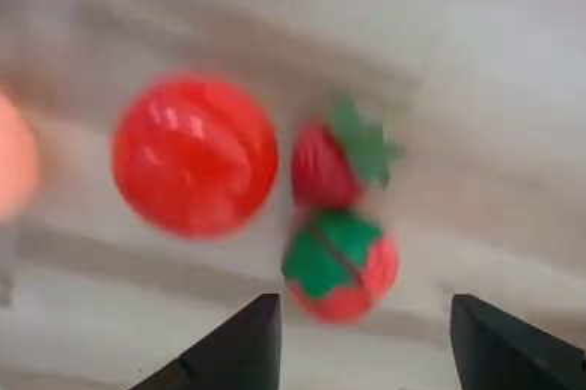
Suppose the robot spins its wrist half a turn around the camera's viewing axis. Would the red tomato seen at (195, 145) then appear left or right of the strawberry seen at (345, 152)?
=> right
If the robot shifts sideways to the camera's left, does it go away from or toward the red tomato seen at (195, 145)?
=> toward
